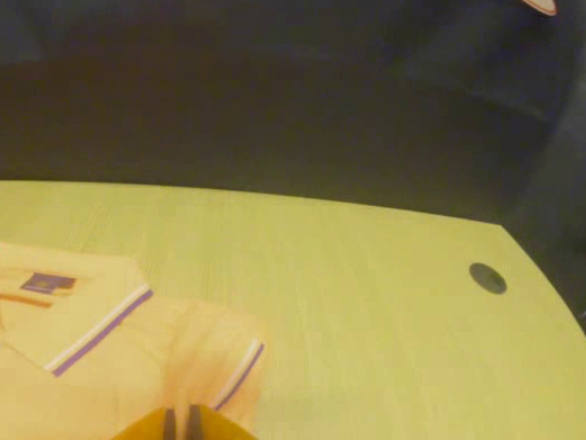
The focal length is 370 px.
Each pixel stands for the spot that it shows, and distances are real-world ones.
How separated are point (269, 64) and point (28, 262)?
1.017 feet

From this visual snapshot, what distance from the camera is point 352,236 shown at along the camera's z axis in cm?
39.4

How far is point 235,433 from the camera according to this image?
0.108 metres

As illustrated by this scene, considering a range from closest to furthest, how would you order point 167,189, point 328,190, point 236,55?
point 236,55 < point 167,189 < point 328,190

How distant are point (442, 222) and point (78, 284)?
45.8cm

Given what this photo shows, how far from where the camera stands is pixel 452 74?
14.18 inches

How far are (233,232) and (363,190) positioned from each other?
193mm

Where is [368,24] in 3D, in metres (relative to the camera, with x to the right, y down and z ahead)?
(0.096, -0.226, 0.315)

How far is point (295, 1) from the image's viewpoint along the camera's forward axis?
0.962 feet

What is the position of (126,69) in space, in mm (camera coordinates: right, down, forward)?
(-153, -181, 309)

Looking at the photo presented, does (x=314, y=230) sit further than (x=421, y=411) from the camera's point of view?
Yes

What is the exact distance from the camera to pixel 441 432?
196mm

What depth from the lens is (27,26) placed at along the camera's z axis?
248 mm

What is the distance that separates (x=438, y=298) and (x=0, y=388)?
0.371 metres

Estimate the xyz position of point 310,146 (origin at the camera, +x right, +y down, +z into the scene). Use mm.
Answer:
(24, -94, 406)

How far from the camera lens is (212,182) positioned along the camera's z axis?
1.377 ft

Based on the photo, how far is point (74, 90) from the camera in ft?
1.014

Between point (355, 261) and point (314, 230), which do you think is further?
point (314, 230)

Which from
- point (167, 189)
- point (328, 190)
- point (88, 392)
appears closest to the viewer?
point (88, 392)

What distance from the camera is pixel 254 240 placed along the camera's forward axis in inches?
13.74

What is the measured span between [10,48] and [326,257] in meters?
0.419

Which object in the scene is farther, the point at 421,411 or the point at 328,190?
the point at 328,190

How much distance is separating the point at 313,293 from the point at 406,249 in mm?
154
